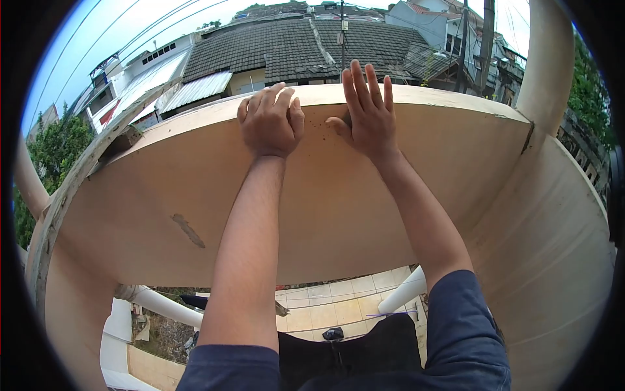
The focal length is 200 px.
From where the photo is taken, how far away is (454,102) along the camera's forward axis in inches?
14.59

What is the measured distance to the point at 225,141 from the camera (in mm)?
336

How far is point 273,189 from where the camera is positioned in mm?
276

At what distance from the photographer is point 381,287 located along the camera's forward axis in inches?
126.54

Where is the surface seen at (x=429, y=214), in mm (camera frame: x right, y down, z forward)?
(184, 31, 295)

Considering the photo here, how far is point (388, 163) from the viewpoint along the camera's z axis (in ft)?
1.105

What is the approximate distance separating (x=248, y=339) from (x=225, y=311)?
0.114ft

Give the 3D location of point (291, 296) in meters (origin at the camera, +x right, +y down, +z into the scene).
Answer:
(-0.516, 1.843, 3.324)

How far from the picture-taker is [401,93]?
36.9 centimetres

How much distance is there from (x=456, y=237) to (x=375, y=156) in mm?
205

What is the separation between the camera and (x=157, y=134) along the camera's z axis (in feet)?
1.066

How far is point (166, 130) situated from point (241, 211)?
0.305m

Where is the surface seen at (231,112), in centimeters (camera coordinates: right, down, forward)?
(-16.6, -15.8, 32.9)

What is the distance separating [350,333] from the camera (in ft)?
7.785

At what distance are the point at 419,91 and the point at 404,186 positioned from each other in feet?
0.881

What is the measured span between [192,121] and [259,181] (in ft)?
0.760

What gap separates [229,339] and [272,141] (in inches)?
11.23

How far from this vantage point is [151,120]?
5892mm
